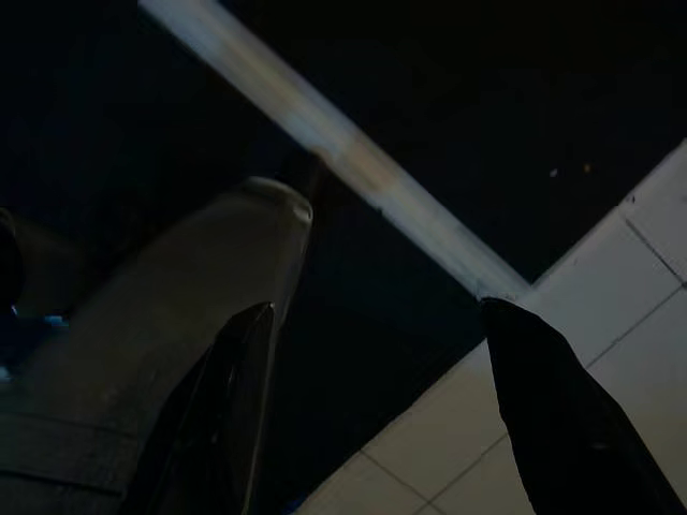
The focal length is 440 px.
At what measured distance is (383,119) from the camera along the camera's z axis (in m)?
0.534

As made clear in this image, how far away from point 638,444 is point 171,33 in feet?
1.951

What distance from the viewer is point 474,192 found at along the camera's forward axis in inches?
21.72

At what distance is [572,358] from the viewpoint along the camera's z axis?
8.4 cm

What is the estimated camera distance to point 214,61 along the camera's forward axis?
527mm

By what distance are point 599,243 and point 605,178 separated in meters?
0.124

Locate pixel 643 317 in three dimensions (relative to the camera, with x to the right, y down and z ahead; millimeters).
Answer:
(470, 101, 679)

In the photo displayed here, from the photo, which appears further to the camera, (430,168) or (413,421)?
(413,421)

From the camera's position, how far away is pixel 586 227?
568 mm

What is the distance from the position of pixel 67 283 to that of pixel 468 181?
453mm

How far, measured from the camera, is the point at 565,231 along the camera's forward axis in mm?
568

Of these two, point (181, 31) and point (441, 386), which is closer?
point (181, 31)

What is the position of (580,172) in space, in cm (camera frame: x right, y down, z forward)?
(29.6, -10.1, 54.4)

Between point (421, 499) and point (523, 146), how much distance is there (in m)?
0.669

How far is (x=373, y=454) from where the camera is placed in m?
0.780

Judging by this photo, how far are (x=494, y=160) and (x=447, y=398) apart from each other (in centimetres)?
43.0

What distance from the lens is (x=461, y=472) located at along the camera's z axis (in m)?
0.815

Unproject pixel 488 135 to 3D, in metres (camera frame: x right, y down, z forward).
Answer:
(0.177, -0.142, 0.529)

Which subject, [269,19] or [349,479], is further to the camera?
[349,479]

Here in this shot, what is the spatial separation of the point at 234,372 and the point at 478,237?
53.3 centimetres

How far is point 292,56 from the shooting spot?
20.34 inches
